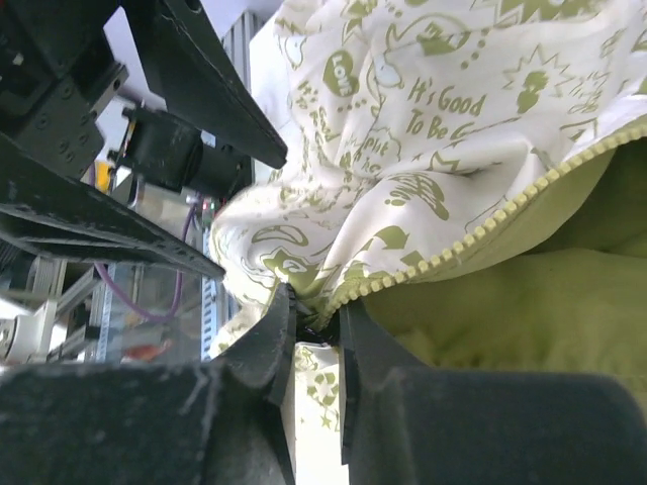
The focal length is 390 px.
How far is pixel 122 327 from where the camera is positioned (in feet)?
2.290

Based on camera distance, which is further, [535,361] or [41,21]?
[535,361]

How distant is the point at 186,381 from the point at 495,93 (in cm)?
23.0

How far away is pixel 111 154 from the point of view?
1.321 ft

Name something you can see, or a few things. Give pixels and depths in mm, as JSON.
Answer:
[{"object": "jacket", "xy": [455, 112], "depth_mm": 221}]

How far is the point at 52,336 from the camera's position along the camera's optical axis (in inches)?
37.04

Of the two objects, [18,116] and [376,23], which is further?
[376,23]

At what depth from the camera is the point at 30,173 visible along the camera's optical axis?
0.118 metres

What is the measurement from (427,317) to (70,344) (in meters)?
0.882

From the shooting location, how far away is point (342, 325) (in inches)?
4.07

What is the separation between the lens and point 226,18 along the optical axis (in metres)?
0.650

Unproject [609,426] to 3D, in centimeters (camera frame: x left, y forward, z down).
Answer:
(-2.3, 3.1, 1.4)

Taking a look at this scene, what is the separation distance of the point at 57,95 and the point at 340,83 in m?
0.163

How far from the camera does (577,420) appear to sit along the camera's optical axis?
31 mm

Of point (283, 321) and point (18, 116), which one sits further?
point (18, 116)

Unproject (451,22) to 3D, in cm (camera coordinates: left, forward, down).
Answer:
(-6.9, 21.3, -12.2)

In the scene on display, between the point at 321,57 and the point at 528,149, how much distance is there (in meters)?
0.147

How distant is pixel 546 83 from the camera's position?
0.662 ft
